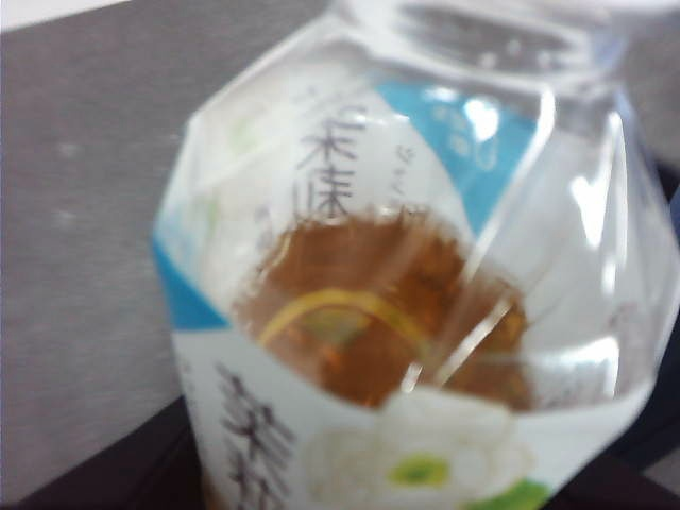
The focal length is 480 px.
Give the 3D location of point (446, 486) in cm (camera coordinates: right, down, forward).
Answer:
(1.5, 3.6, 7.6)

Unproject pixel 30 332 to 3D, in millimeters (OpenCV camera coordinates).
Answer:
(-194, 47, 296)

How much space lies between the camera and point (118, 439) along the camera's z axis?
0.261 metres

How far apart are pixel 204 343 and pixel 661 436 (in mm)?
265

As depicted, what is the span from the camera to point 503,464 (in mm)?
81

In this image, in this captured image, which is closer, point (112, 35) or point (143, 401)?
point (143, 401)

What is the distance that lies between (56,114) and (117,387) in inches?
10.35

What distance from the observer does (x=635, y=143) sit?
0.400 m

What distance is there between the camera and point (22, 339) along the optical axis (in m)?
0.293

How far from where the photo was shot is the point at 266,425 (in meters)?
0.077

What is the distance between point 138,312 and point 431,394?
0.858 ft

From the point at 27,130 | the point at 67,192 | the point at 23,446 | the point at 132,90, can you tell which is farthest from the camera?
the point at 132,90

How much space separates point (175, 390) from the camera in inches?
10.87

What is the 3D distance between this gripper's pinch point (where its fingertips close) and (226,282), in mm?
179

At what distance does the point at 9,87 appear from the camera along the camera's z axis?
16.98 inches

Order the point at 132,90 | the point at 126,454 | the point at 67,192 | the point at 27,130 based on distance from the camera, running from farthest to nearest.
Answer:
1. the point at 132,90
2. the point at 27,130
3. the point at 67,192
4. the point at 126,454

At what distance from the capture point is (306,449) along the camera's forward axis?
0.076 metres

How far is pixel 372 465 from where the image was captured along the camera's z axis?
7.7cm

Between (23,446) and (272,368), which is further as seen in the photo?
(23,446)

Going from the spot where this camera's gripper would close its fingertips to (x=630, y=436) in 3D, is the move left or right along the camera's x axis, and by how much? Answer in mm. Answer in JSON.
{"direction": "right", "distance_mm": 148}

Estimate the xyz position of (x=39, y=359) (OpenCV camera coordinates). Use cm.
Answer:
(-18.2, 6.1, 28.6)

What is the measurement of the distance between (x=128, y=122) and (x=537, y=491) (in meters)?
0.422

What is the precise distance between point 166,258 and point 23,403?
0.113 metres

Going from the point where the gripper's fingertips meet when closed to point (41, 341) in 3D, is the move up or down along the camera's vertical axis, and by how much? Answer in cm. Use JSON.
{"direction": "down", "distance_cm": 2.2}

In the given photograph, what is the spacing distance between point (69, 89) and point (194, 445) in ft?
1.464

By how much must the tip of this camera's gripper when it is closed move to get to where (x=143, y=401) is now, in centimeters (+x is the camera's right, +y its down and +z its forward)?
(-11.6, 5.2, 14.9)

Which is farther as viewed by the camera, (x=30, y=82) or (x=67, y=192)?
(x=30, y=82)
